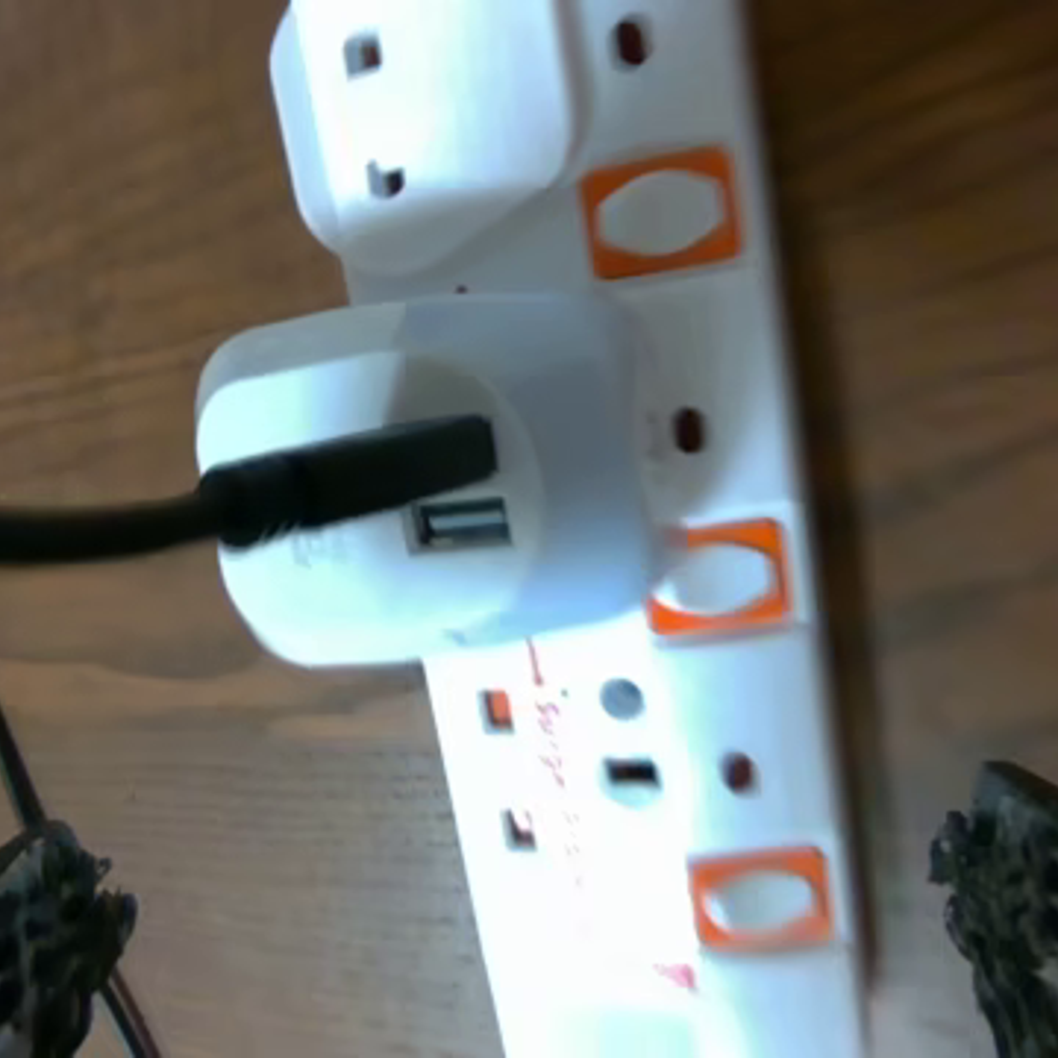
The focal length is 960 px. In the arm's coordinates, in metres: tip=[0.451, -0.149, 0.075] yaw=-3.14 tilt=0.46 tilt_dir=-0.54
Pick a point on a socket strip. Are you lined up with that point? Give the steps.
Socket strip: pixel (639, 739)
Where the gripper would land: (640, 682)
Error right in the image ≈ 0.000 m
Error up in the image ≈ -0.009 m
Image right, in the arm's axes = (cos(yaw), sin(yaw)) = (cos(-3.14), sin(-3.14)) = (-1.000, -0.002)
Image up, in the arm's axes = (-sin(yaw), cos(yaw)) = (0.002, -1.000)
Move = error right × image right + error up × image up = 0.000 × (-1.000, -0.002) + (-0.009) × (0.002, -1.000) = (0.000, 0.009) m
New position = tip + move = (0.451, -0.149) + (0.000, 0.009) = (0.451, -0.140) m
Length of the move = √(0.000² + 0.009²) = 0.009 m
Lined up (within 0.02 m)? 0.009 < 0.02, so yes
